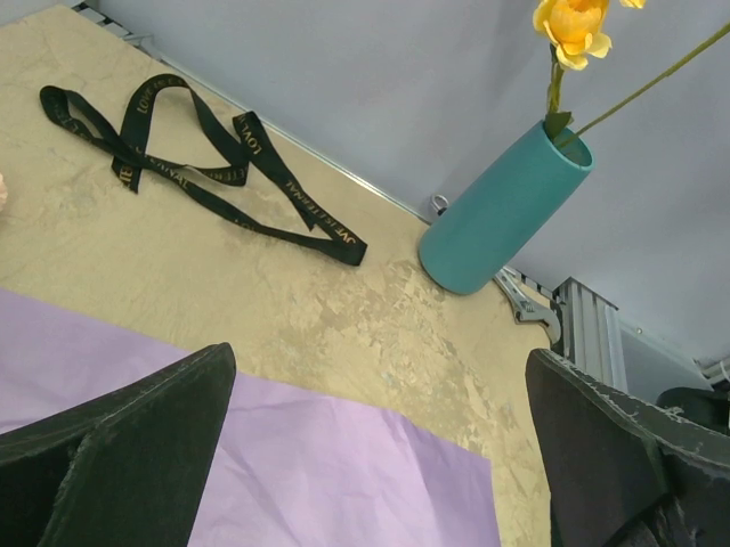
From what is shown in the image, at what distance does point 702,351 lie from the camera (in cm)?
75.2

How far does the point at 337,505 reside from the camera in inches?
15.10

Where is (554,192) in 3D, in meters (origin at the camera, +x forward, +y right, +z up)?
(0.468, 0.186, 0.080)

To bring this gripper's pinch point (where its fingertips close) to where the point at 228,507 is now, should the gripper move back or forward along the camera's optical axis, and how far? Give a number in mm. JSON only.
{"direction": "forward", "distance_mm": 207}

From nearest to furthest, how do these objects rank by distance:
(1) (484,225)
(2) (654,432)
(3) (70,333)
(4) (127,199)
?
1. (2) (654,432)
2. (3) (70,333)
3. (4) (127,199)
4. (1) (484,225)

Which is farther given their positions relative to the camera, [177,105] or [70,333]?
[177,105]

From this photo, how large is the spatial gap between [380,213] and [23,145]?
0.364 m

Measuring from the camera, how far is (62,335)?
0.374m

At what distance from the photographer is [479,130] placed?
1.995ft

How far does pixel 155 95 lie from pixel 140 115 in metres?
0.040

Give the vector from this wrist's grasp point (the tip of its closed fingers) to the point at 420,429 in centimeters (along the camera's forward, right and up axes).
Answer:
(29.2, 4.6, -11.5)

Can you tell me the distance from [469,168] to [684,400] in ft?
1.218

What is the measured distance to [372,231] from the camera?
596mm

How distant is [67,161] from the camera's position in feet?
1.517

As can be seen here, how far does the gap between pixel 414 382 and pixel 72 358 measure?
293 millimetres

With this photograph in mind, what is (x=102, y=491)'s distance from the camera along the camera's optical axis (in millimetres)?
86

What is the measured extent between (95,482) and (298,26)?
1.970ft

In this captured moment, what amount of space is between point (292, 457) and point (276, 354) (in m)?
0.092

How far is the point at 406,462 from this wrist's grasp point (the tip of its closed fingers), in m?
0.299

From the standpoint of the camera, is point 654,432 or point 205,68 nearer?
point 654,432

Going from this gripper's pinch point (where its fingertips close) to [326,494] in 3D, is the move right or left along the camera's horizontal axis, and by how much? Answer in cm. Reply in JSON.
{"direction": "left", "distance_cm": 3.3}

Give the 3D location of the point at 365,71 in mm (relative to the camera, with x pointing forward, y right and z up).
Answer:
(598, 2, 246)

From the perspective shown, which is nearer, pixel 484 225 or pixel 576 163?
pixel 576 163

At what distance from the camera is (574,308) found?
693 mm

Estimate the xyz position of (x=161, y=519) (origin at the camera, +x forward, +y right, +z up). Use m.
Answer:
(0.107, -0.043, -0.052)

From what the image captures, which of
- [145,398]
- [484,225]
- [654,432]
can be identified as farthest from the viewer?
[484,225]

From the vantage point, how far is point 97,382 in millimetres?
366
